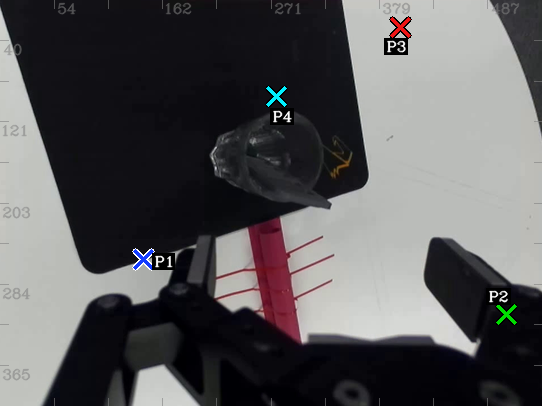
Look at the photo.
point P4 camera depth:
46 centimetres
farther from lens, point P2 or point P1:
Point P1
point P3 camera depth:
54 centimetres
